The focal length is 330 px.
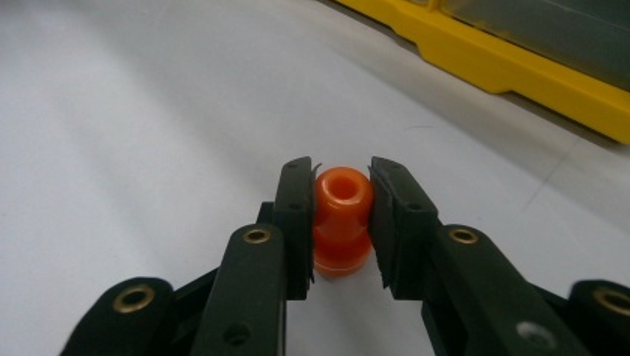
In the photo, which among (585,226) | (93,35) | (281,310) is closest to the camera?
(281,310)

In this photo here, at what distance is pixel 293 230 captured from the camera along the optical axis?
76mm

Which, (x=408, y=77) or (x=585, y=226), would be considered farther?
(x=408, y=77)

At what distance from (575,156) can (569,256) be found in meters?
0.062

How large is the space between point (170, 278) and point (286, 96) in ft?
0.371

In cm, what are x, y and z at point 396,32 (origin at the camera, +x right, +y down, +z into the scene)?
(5.4, -9.7, 21.6)

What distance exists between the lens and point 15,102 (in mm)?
173

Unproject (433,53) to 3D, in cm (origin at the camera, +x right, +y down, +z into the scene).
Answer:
(7.4, -7.8, 20.3)

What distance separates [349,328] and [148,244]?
8.2cm

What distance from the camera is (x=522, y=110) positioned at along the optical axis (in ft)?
0.609

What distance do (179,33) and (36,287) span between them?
6.94 inches

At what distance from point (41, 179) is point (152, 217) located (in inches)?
2.23

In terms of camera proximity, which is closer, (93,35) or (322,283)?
(322,283)

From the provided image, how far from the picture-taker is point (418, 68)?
0.209 metres

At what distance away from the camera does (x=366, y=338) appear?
0.110 meters

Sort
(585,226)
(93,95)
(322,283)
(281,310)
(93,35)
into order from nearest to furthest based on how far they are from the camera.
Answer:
(281,310) < (322,283) < (585,226) < (93,95) < (93,35)

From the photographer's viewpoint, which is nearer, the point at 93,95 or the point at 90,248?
the point at 90,248

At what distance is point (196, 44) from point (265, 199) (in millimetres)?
136

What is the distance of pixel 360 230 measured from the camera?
0.098m

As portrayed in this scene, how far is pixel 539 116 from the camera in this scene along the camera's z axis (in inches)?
7.22

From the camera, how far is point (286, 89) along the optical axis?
19.0cm

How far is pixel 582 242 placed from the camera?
137mm

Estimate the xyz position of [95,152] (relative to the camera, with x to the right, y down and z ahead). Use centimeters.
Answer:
(-10.4, -1.2, 15.4)
